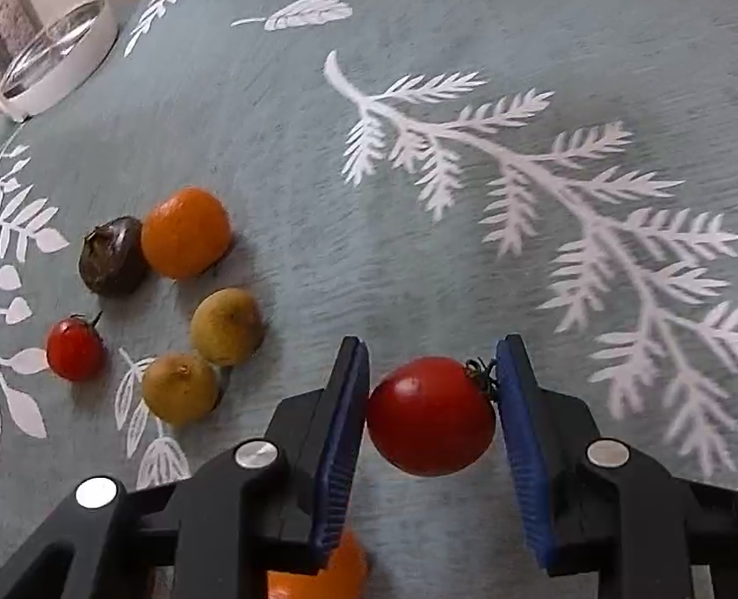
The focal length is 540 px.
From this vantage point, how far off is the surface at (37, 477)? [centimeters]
20.4 cm
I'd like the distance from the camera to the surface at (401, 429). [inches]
4.7 in
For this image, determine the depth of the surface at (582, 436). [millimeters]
84 mm
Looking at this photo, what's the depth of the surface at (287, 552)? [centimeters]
7.1 cm
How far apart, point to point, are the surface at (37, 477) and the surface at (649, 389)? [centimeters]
24.7 cm
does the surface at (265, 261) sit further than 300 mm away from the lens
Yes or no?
no
